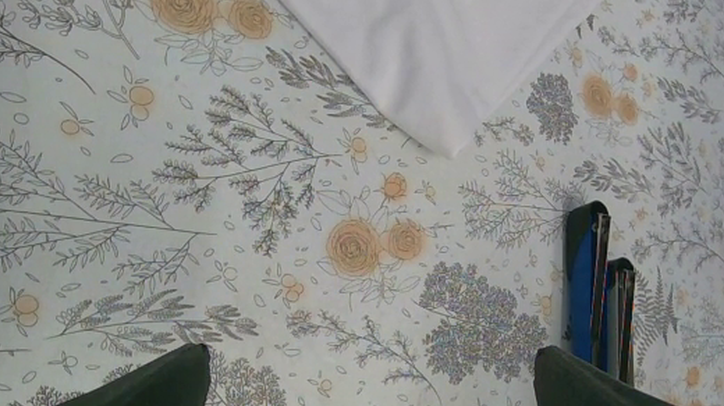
How far does the TCP still need to travel forward to reach the level of the white cloth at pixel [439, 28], in mm? A rough figure will do.
Approximately 309 millimetres
If the gripper were to line up with the white cloth, would it shift left or right?
Right
